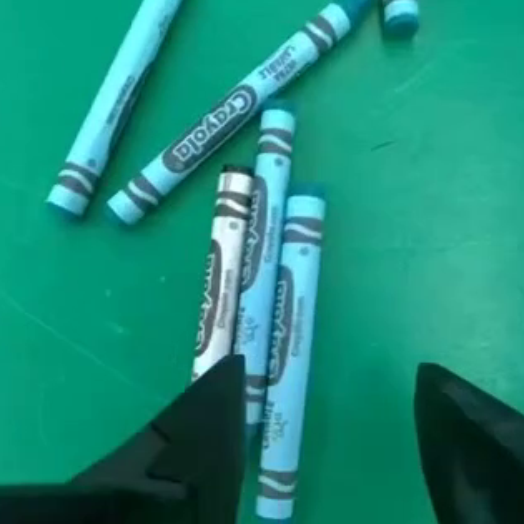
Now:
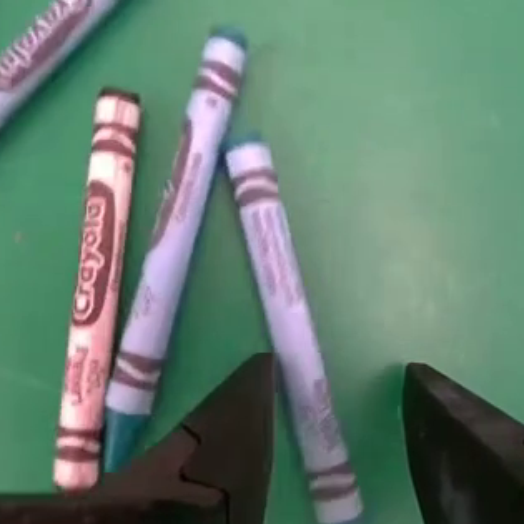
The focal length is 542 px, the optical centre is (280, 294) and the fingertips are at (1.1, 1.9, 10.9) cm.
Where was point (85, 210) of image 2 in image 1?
[205, 263]
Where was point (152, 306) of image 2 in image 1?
[256, 333]
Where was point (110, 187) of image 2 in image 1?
[219, 243]
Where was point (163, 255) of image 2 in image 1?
[256, 293]
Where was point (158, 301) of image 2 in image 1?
[258, 329]
